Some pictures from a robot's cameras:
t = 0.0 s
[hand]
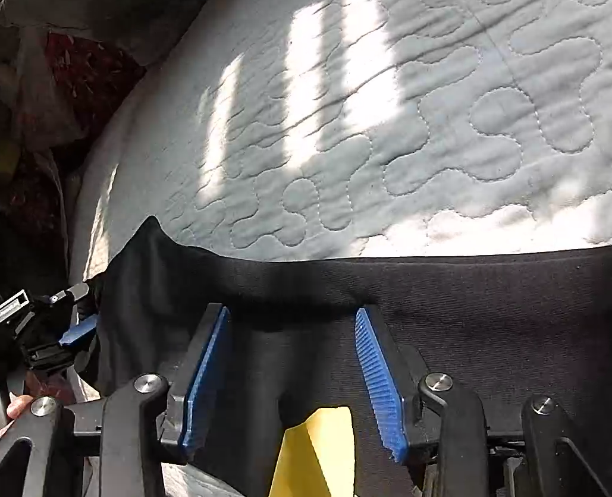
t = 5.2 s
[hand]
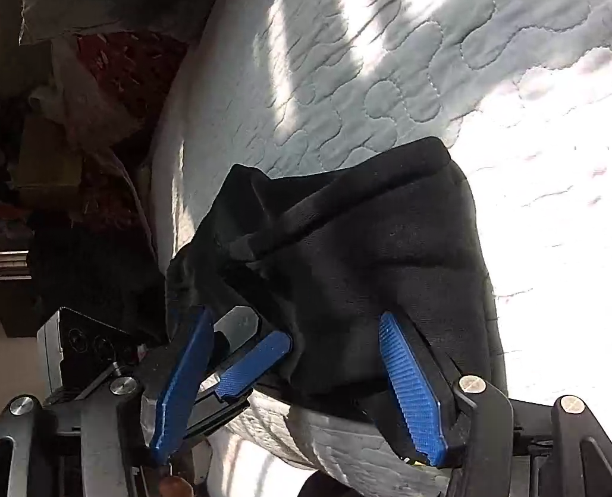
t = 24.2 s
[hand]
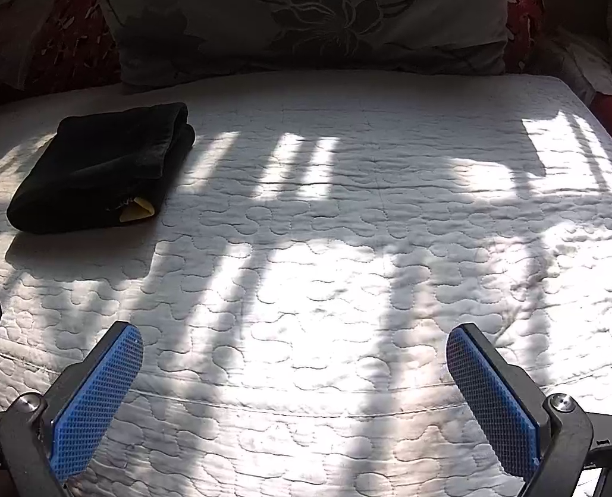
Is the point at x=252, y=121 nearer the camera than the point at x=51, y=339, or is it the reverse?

the point at x=51, y=339

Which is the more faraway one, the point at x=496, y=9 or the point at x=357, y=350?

the point at x=496, y=9

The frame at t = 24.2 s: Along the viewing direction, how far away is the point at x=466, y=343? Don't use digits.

four inches

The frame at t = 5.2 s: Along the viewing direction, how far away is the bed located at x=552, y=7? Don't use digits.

three inches

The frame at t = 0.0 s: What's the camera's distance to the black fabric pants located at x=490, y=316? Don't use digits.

four inches

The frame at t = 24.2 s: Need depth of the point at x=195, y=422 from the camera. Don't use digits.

nine inches

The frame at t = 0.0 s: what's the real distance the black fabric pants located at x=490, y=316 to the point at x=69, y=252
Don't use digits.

thirty-three inches

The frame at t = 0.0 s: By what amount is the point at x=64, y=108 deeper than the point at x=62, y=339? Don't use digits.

ten inches

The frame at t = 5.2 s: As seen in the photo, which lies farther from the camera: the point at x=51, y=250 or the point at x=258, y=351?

the point at x=51, y=250

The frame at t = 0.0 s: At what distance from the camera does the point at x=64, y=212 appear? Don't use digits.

twenty-six inches

